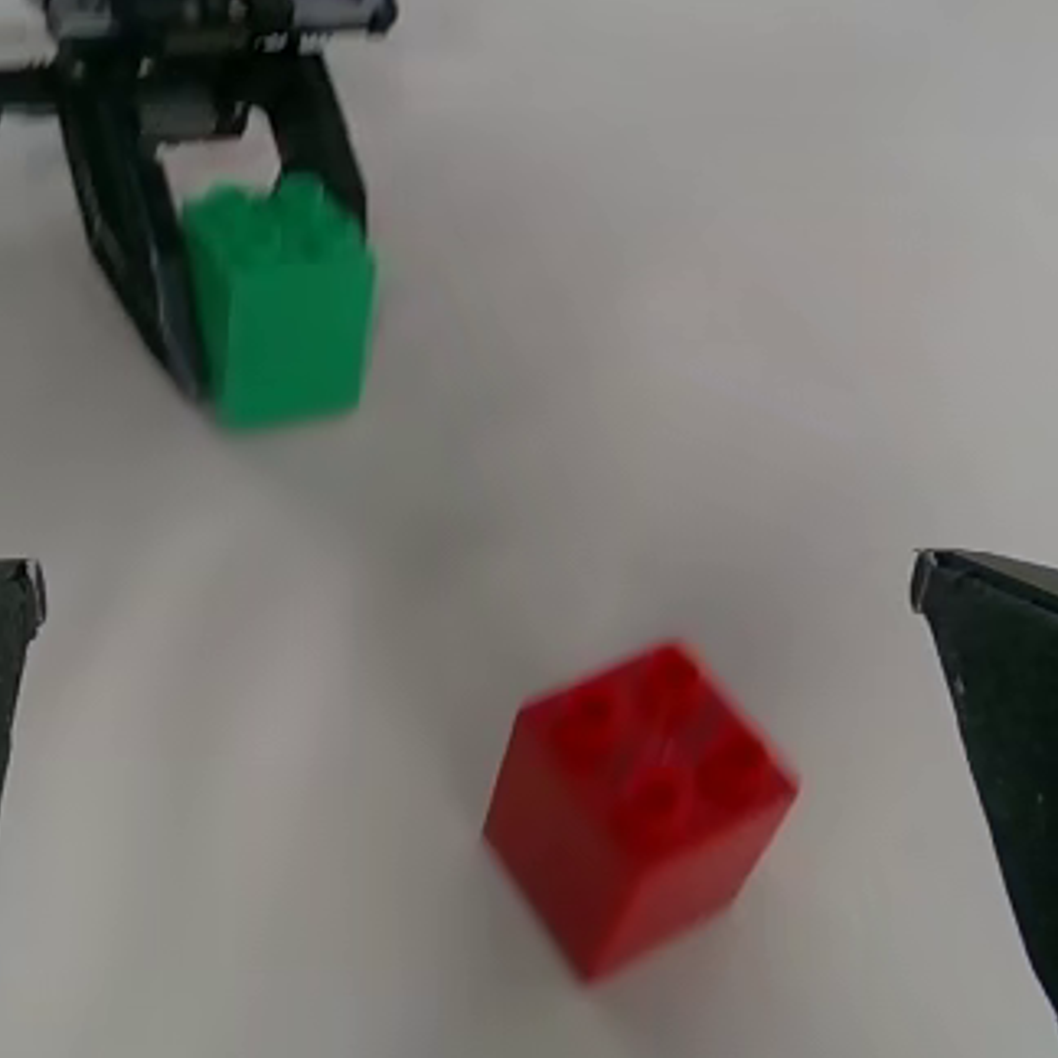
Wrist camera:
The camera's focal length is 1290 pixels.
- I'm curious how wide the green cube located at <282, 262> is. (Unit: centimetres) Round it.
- Looks like 4 centimetres.
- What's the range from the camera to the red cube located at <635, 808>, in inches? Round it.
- It's about 7 inches away.
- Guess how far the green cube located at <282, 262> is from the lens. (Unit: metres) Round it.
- Roughly 0.25 metres from the viewpoint.
